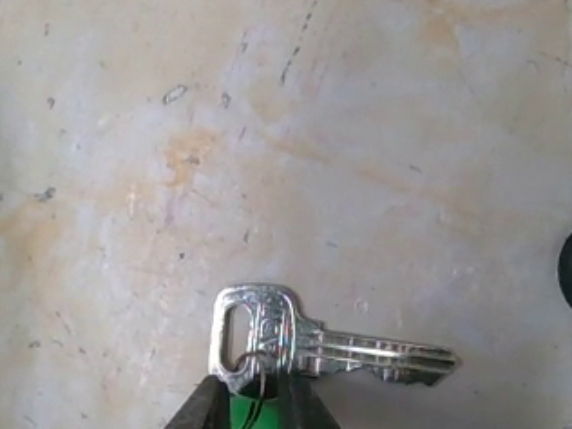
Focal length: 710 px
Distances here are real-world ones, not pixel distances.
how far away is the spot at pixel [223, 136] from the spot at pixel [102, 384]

about 6.6 cm

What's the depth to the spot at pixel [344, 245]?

about 14.8 cm

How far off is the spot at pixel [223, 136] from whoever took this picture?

about 15.9 cm

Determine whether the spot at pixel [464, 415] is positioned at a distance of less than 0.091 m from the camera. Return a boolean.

false

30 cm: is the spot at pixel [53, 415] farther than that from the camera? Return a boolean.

false

